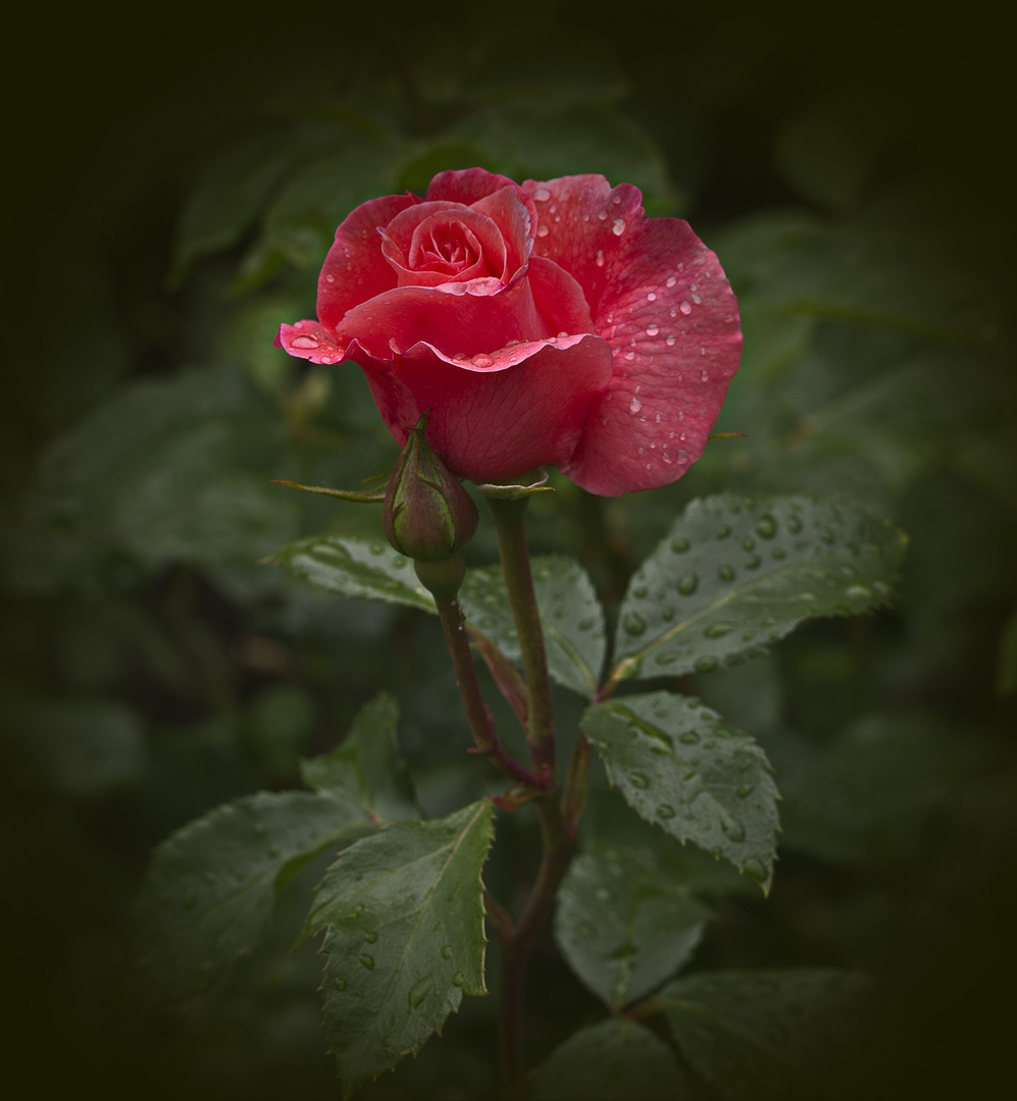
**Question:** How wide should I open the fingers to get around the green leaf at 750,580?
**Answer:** Best guess: 3.3 cm.

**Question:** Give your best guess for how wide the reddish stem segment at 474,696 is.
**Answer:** 0.4 cm

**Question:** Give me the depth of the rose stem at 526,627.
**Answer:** 22.8 cm from the camera.

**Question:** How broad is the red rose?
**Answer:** roughly 7.3 cm

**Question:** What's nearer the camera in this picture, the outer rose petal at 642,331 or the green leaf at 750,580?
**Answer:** It looks like the outer rose petal is nearer.

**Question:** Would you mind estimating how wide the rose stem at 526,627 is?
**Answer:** Looks like 0.5 cm.

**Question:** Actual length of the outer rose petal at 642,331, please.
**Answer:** Around 5.4 cm long.

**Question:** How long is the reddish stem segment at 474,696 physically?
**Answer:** It measures roughly 4.0 cm.

